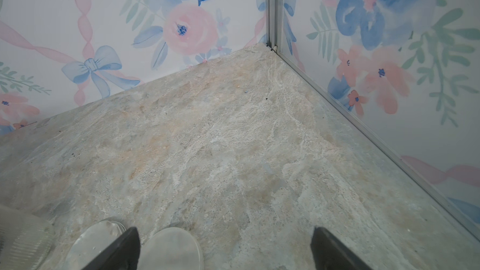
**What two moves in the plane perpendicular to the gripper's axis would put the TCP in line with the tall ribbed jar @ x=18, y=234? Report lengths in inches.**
10.9 left; 5.0 down

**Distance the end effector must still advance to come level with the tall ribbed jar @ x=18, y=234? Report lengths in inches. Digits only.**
3.6

